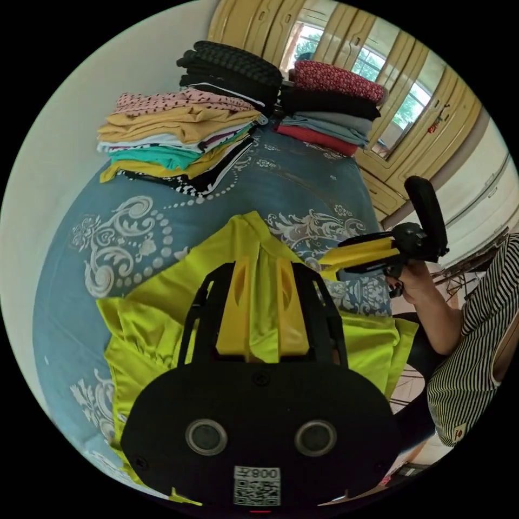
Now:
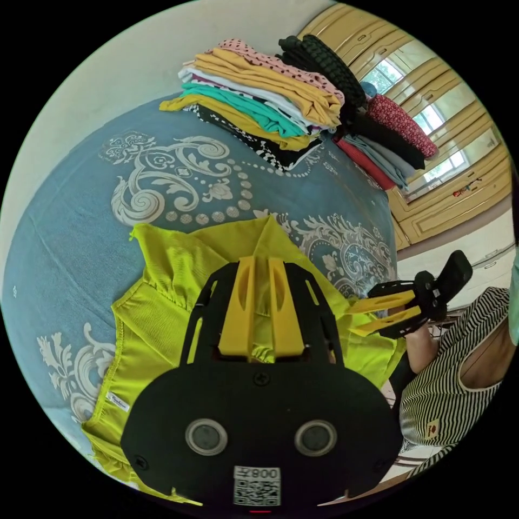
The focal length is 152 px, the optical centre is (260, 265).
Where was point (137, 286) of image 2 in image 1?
[112, 339]
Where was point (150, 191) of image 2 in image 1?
[104, 267]
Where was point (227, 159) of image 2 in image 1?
[151, 211]
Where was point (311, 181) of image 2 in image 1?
[238, 191]
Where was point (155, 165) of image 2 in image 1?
[103, 242]
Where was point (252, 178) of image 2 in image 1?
[172, 221]
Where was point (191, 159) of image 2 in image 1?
[125, 226]
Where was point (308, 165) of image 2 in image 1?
[235, 174]
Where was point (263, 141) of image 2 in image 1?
[178, 177]
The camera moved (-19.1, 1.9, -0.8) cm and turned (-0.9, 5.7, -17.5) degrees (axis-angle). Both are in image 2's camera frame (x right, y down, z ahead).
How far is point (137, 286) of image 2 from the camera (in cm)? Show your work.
Same point in image 1: (112, 339)
Lens distortion: too large to triangulate
Estimated depth ≈ 17.9 cm
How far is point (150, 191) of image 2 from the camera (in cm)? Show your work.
Same point in image 1: (104, 267)
Lens distortion: too large to triangulate
Estimated depth ≈ 22.4 cm
